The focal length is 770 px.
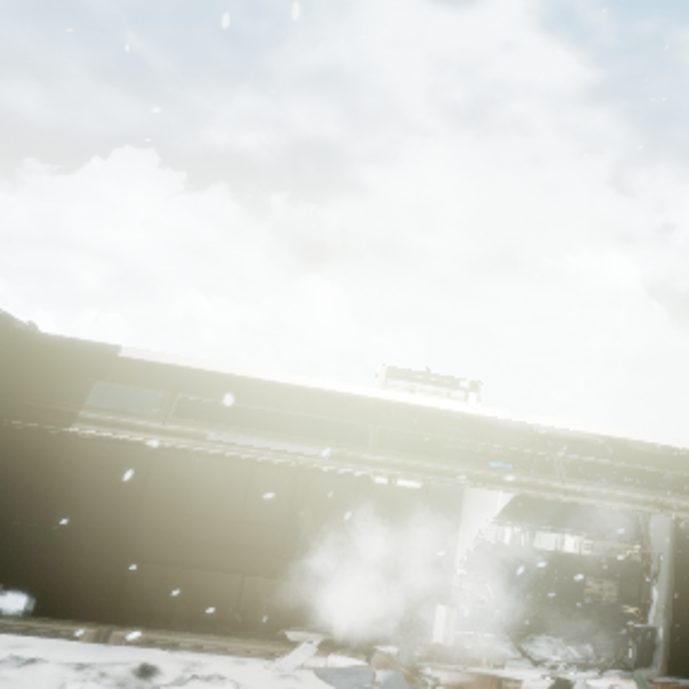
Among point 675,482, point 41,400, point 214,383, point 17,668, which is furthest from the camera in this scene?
point 675,482

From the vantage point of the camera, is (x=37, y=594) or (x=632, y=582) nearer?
(x=37, y=594)

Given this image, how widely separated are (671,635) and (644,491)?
255cm

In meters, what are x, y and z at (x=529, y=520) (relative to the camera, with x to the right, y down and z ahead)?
(5.41, 5.15, 21.60)

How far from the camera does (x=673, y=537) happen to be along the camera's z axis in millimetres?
13287

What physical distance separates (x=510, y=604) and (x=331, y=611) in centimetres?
877

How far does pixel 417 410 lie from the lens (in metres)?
16.1

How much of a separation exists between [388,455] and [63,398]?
5.58 meters

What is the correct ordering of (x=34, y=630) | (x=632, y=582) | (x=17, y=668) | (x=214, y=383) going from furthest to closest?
(x=632, y=582)
(x=214, y=383)
(x=34, y=630)
(x=17, y=668)

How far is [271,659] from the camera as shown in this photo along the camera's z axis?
11.7 meters

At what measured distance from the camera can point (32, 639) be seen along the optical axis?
37.5 feet

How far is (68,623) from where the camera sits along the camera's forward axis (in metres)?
11.8

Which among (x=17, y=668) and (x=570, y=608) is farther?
(x=570, y=608)

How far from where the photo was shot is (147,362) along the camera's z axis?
15879 millimetres

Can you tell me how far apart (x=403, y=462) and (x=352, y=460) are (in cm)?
91

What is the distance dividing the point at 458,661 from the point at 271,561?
133 inches

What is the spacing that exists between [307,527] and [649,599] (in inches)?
234

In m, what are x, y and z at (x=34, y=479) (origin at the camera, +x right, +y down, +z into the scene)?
(-4.68, 2.13, 12.63)

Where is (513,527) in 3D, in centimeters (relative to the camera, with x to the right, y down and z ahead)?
(487, 528, 2137)

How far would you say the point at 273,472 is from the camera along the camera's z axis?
1294 centimetres

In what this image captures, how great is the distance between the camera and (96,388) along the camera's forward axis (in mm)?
13919

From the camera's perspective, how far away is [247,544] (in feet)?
41.8
